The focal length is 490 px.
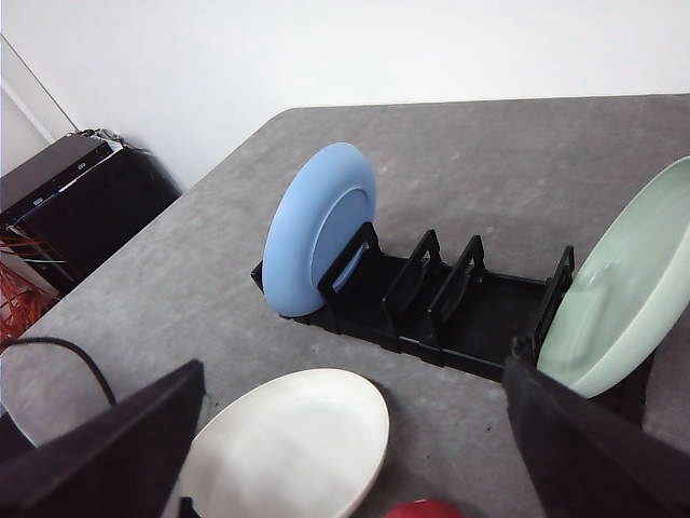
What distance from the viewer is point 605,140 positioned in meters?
0.625

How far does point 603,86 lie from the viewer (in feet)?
2.270

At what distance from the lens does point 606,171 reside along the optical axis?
0.585m

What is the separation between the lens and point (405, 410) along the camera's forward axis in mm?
453

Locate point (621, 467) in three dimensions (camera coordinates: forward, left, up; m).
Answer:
(0.078, -0.042, -0.033)

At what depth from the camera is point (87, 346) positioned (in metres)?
0.718

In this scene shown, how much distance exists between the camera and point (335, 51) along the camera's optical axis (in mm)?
927

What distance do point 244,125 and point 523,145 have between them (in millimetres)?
820

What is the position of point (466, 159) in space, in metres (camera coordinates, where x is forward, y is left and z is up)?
(0.712, -0.163, 0.144)

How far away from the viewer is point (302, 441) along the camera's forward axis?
467mm

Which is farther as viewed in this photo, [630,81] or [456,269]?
[630,81]

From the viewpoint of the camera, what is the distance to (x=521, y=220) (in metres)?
0.578

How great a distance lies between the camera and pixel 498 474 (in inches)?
15.12

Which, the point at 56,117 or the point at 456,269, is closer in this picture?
the point at 456,269

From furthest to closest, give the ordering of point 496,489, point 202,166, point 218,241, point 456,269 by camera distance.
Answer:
point 202,166, point 218,241, point 456,269, point 496,489

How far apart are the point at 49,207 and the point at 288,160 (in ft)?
3.505

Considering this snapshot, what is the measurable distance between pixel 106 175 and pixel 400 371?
1.540 m

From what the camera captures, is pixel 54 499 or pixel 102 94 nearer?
pixel 54 499

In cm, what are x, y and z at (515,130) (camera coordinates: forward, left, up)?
(71.6, -23.6, 18.7)

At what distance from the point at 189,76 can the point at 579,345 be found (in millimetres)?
1182

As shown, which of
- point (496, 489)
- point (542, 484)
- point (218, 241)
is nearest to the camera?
point (542, 484)

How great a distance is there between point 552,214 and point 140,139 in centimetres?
155.3

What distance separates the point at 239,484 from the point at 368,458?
0.126 metres
